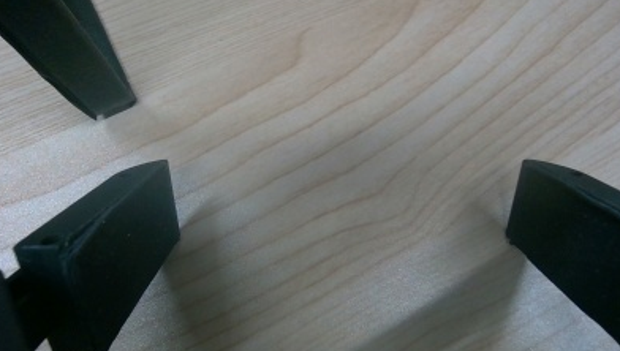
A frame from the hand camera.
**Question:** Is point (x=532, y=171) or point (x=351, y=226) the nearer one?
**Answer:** Point (x=532, y=171).

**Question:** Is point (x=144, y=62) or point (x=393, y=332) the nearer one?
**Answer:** Point (x=393, y=332).

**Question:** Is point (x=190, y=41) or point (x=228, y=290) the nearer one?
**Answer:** Point (x=228, y=290).

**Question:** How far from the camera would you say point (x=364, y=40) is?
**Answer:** 15.4 cm.

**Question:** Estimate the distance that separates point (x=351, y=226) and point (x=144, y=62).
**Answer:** 11.2 cm.

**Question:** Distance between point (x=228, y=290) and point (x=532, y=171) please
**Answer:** 9.6 cm.

